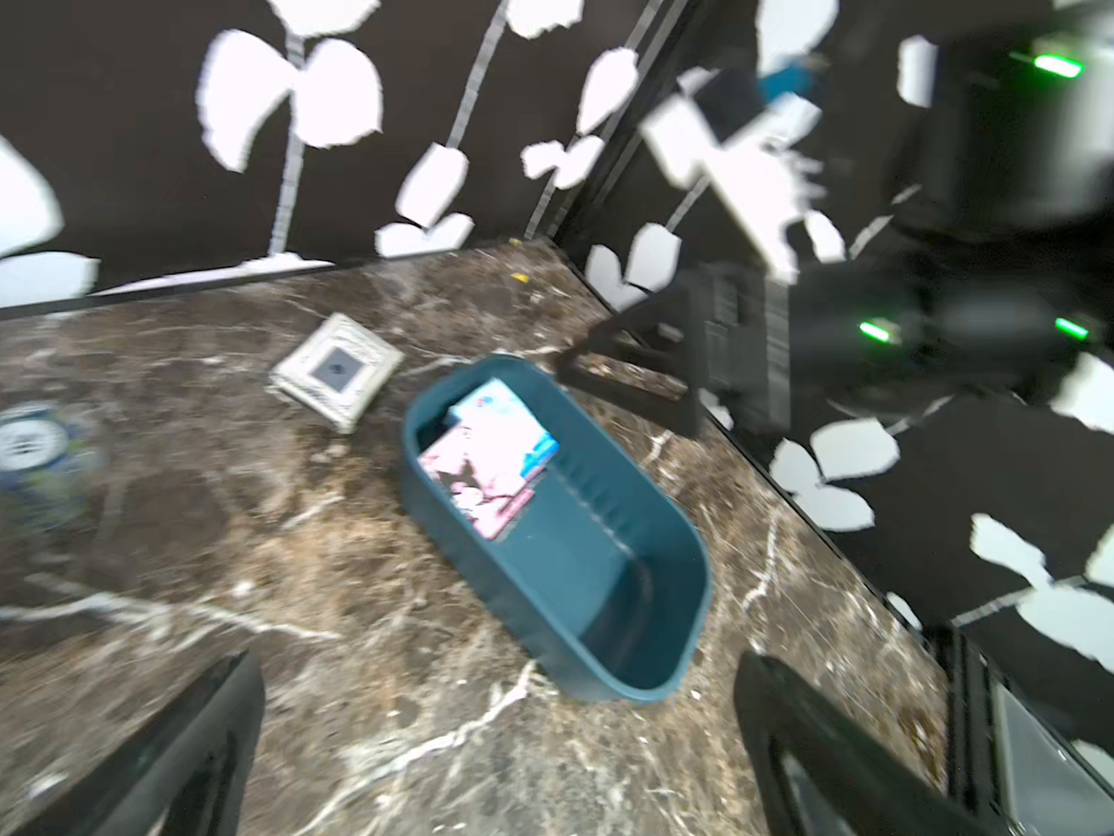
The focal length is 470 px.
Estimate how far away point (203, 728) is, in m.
0.075
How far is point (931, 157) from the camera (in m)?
0.176
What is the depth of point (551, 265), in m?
0.687
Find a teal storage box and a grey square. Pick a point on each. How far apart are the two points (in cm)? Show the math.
Teal storage box: pixel (591, 575), depth ≈ 39.5 cm
Grey square: pixel (338, 367), depth ≈ 37.9 cm
Difference in the image plane ≈ 26.1 cm
Depth difference = 39.5 - 37.9 = 1.6 cm
Straight-line distance = √(difference in the image plane² + depth difference²) = √(26.1² + 1.6²) = 26.1 cm
